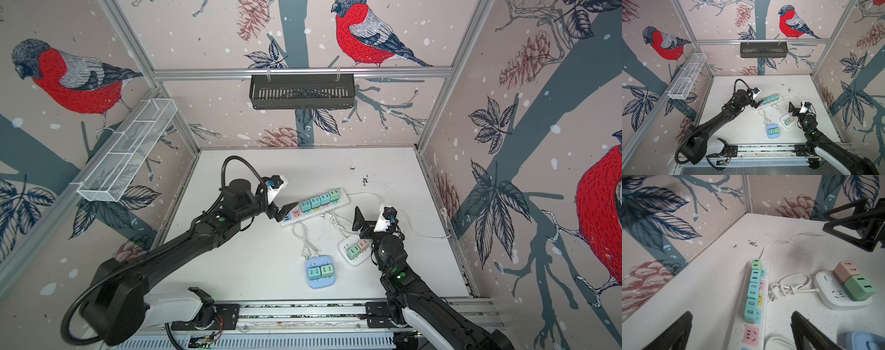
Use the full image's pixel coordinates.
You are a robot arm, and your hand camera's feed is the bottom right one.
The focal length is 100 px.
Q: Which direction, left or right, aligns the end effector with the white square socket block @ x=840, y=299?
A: Right
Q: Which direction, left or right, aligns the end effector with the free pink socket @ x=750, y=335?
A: Right
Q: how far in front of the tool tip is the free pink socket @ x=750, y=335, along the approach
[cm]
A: About 7.4 centimeters
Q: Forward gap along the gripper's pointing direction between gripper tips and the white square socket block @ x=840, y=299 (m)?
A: About 0.113 meters
